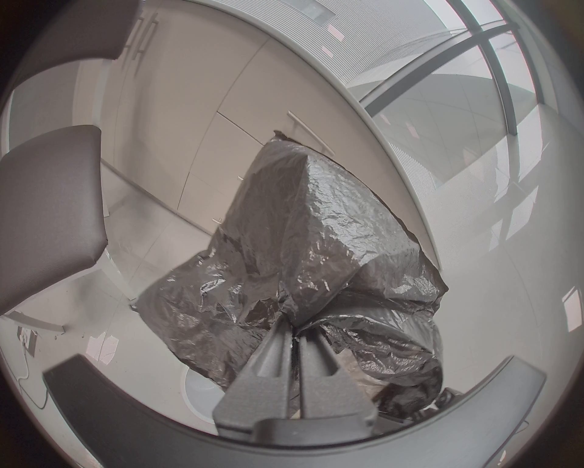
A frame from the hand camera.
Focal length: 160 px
Estimate depth: the spot at pixel [161, 175]. Use meters. Answer in JSON.
Answer:
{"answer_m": 0.448}
Give me the direct distance from the spot at pixel [159, 225] to the spot at pixel [374, 176]. Use meters. Answer in JSON.
Answer:
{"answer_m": 0.870}
Say whether the spot at pixel [357, 118] is located less than 0.2 m from the camera that shot this. Answer in JSON.
Answer:
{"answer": false}
I need to know: is the spot at pixel [310, 105] nearer the camera than the spot at pixel [374, 176] is? Answer in JSON.
Answer:
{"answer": true}
How far away does the spot at pixel [159, 225] sit from the point where this was shot (meters)? Answer in JSON.
Answer:
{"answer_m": 0.577}
At what distance from the camera does the spot at pixel [191, 112] appear (meters)? Answer in JSON.
Answer:
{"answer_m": 0.303}
How far from the camera would you say the spot at pixel [371, 185] is (meters)? Answer in JSON.
Answer:
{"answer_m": 0.434}
